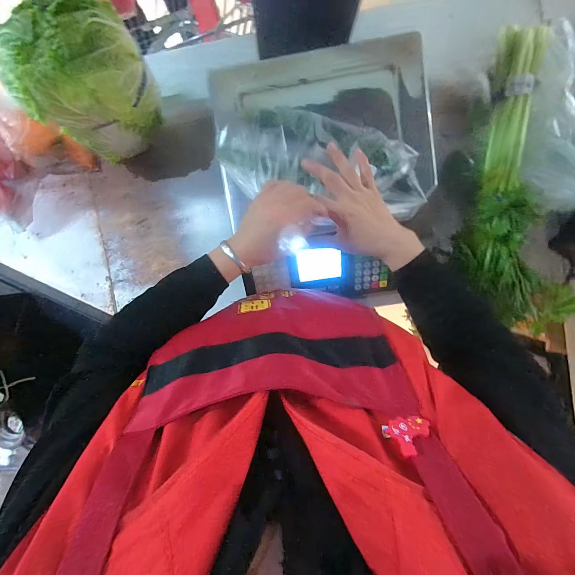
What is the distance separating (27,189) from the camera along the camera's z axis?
61.5 centimetres

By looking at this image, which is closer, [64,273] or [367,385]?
[367,385]

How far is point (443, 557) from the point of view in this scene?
0.166 metres

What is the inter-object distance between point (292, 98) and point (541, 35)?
40.8cm

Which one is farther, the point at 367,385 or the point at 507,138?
the point at 507,138

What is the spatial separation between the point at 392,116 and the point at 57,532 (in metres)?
0.612

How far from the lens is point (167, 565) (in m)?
0.155

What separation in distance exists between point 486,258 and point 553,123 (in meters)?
0.247

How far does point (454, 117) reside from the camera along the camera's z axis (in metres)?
0.631

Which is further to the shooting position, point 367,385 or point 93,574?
point 367,385

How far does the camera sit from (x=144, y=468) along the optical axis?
0.654ft

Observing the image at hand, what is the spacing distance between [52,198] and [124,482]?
0.699m

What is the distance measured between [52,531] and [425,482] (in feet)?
0.776

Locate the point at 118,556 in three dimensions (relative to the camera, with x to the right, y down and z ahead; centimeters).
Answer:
(-10.1, 15.9, 16.8)

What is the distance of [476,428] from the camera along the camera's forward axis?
218 mm

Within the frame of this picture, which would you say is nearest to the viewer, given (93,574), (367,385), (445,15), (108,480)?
(93,574)

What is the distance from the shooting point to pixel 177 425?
0.732ft

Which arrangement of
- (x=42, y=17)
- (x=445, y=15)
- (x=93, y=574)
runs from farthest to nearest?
(x=445, y=15)
(x=42, y=17)
(x=93, y=574)

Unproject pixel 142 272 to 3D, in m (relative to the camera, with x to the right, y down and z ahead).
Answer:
(-0.341, -0.036, 0.660)

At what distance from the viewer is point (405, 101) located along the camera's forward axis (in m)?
0.472

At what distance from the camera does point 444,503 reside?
18.8cm

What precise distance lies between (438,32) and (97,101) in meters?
0.697

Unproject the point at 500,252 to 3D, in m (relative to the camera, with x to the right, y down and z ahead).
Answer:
(0.380, -0.063, 0.539)
